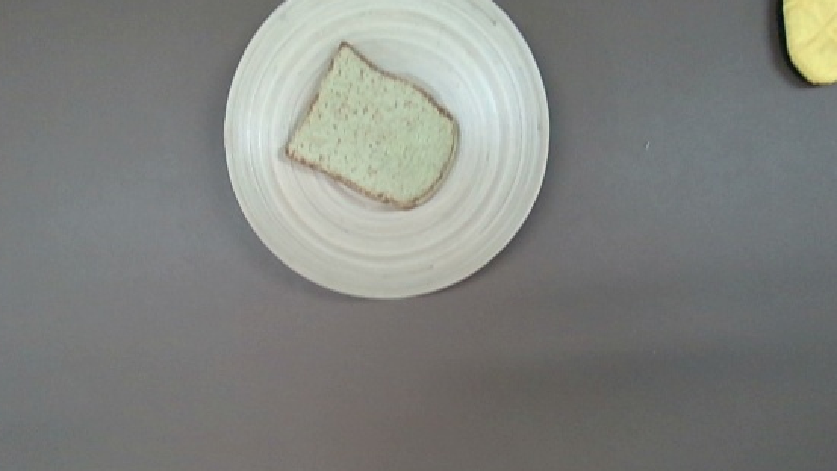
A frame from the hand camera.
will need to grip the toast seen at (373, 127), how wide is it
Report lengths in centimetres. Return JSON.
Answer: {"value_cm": 14.1}
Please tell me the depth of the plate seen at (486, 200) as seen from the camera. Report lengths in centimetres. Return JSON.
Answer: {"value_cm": 56.9}
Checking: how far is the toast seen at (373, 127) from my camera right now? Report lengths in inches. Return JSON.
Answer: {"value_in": 21.9}
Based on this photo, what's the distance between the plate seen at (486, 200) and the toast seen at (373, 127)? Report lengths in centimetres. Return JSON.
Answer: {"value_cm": 12.9}
